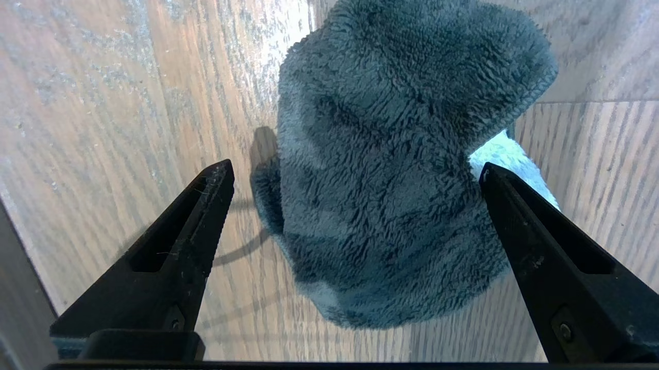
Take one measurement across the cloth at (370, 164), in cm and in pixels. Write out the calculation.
Real size ~ 12.8 cm
Edges: (259, 164), (534, 164)
Apparent size = 534 - 259 = 275 px
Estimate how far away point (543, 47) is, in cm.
10.6
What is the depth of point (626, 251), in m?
0.172
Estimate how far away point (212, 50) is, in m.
0.151
